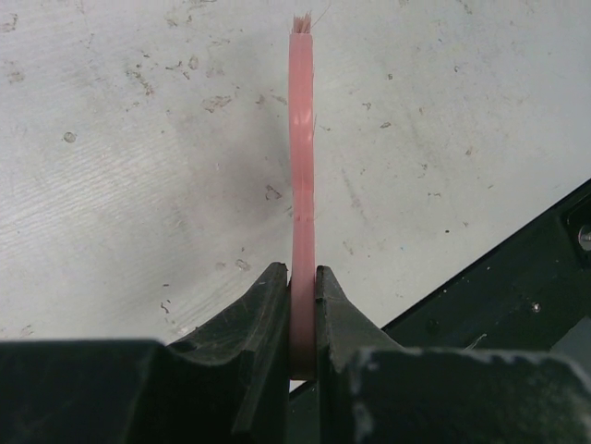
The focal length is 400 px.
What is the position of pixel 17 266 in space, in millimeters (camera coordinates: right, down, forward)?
(-175, 28, 258)

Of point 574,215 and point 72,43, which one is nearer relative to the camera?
point 72,43

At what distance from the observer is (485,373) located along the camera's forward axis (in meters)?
0.03

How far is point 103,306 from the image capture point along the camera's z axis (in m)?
0.27

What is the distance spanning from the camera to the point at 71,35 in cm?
27.3

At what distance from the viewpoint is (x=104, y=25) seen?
28.0 centimetres

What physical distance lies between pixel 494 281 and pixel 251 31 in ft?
1.05

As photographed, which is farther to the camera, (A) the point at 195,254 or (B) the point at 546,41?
(B) the point at 546,41

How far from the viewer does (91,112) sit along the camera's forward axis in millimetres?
275

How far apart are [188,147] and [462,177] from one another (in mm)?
254

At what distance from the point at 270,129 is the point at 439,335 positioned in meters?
0.24

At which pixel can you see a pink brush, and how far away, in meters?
(301,157), 0.158 meters

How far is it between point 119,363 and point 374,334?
5.8cm

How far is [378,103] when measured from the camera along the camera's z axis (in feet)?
1.15

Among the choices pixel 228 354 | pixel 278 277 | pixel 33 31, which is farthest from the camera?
pixel 33 31

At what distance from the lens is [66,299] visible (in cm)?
26.7

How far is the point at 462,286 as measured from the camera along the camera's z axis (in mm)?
376

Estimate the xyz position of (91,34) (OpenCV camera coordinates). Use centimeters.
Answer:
(-13.7, -12.6, 27.7)
